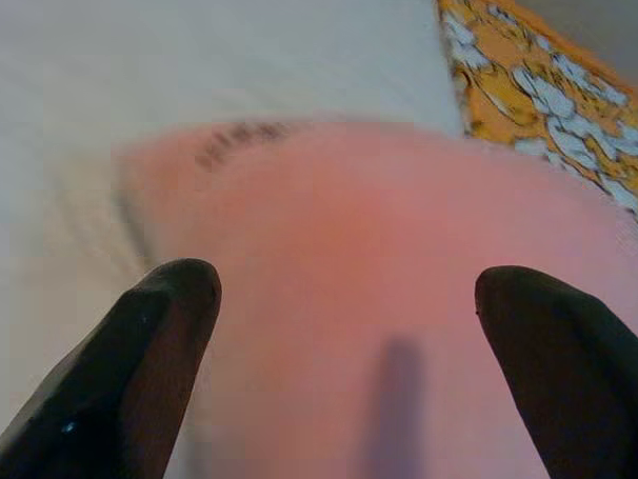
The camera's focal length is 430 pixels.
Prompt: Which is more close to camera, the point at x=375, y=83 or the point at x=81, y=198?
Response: the point at x=81, y=198

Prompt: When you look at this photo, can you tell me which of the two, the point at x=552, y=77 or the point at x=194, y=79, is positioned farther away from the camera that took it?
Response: the point at x=552, y=77

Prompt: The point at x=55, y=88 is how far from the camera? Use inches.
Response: approx. 12 in

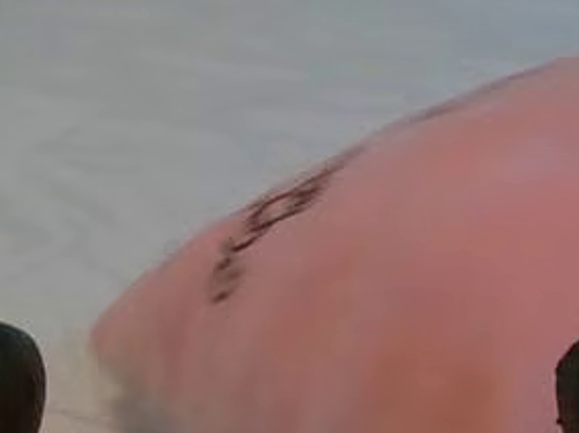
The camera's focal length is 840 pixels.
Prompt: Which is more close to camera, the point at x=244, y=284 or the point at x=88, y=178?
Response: the point at x=244, y=284

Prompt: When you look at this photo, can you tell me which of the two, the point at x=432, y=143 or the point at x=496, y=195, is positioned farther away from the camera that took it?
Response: the point at x=432, y=143

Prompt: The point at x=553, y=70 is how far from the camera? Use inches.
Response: approx. 10 in

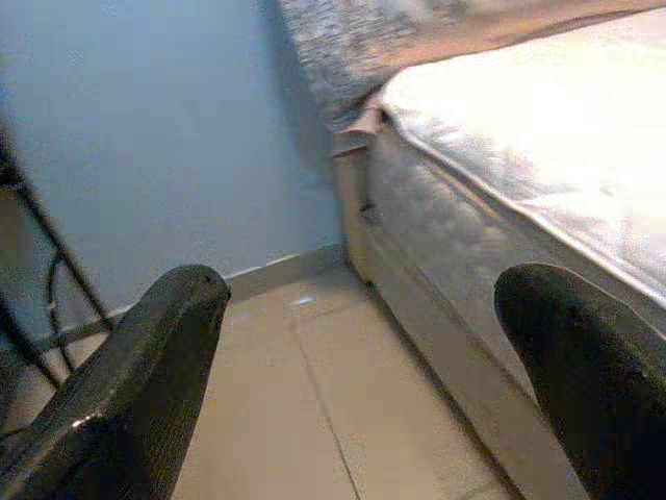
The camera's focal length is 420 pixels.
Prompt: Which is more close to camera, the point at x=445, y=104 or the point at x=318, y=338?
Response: the point at x=445, y=104

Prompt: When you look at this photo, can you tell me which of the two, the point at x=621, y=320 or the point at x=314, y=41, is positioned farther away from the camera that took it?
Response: the point at x=314, y=41

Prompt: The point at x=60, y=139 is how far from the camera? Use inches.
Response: approx. 36 in

